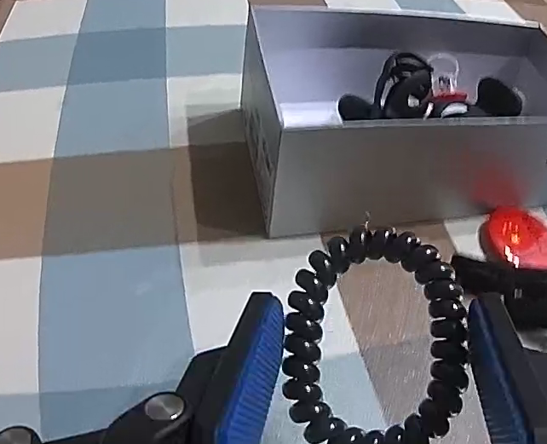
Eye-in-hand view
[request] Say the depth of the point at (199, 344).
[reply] 199 mm
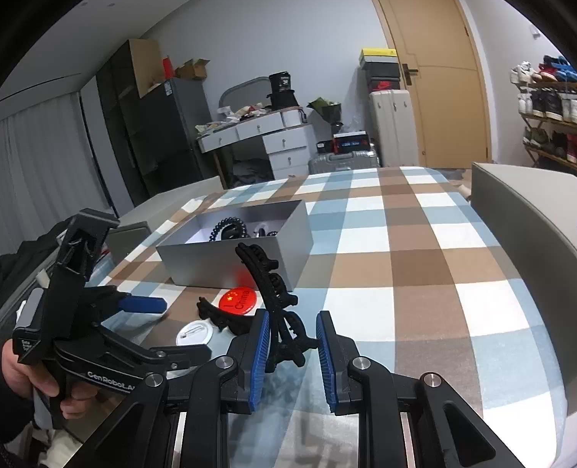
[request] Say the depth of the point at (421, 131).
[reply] 1769 mm
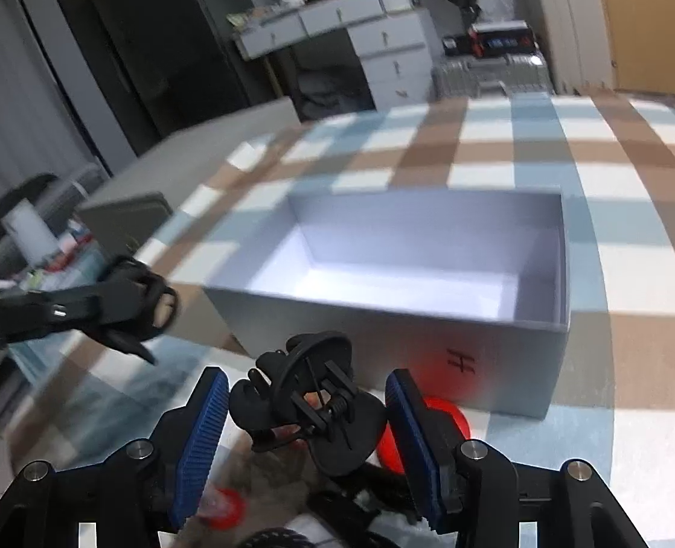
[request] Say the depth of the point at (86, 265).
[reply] 764 mm
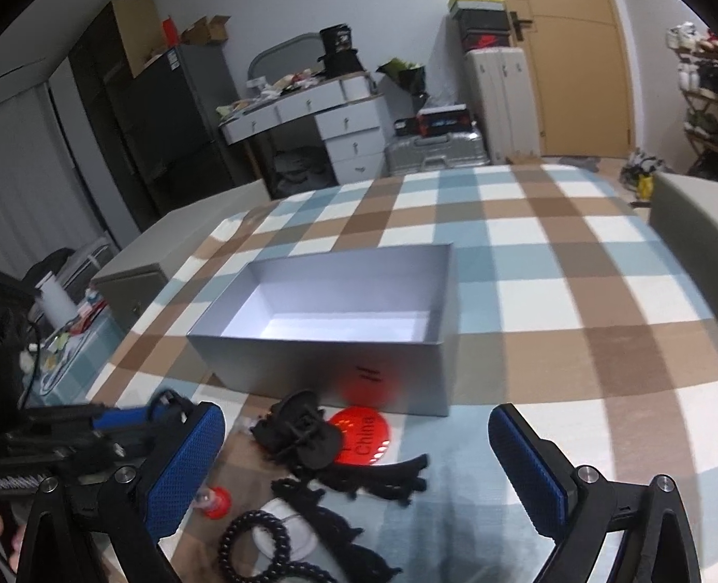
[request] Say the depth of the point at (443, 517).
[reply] 127 mm
